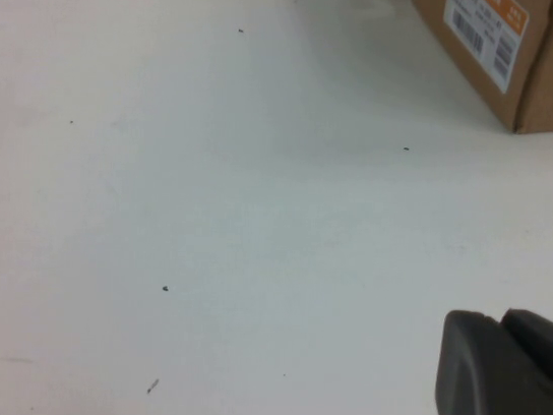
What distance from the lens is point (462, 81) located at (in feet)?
1.414

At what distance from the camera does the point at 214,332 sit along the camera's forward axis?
265 mm

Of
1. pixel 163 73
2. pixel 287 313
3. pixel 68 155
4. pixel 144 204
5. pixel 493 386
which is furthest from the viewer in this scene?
pixel 163 73

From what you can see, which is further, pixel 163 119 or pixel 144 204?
pixel 163 119

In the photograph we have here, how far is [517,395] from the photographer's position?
80 millimetres

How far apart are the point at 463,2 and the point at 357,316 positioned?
25.8 centimetres

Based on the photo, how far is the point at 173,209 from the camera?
32.7cm

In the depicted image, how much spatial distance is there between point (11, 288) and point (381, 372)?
171 mm

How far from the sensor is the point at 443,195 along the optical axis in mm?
339

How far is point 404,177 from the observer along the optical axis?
0.351 metres

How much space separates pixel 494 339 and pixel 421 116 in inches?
12.45

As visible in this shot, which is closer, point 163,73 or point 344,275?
point 344,275

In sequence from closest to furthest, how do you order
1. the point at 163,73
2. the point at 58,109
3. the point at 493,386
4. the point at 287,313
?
the point at 493,386, the point at 287,313, the point at 58,109, the point at 163,73

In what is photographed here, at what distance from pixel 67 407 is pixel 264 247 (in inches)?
4.64

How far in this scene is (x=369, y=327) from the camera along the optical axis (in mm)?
269

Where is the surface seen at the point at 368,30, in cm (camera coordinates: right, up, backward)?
(7.1, 13.8, -49.2)

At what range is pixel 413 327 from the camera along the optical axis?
0.886 ft

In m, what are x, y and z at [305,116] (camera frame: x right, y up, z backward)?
(0.018, 0.058, -0.397)

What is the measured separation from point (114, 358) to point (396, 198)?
0.170 metres

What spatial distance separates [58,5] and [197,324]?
1.198ft

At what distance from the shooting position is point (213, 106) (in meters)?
0.405

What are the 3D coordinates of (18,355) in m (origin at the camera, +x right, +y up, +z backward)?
(-0.107, -0.062, -0.253)

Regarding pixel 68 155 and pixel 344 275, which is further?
pixel 68 155
